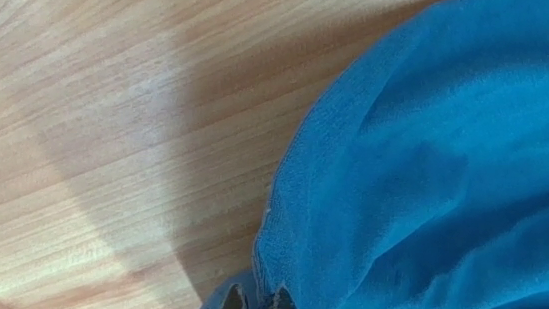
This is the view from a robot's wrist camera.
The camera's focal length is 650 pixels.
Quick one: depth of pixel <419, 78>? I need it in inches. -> 8.6in.
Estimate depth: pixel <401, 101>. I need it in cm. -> 21.6cm.
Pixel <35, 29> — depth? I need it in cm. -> 19.8cm.
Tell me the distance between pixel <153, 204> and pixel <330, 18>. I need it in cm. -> 9.0cm.
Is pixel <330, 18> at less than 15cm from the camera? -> No.
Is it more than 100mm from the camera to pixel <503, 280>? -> Yes.
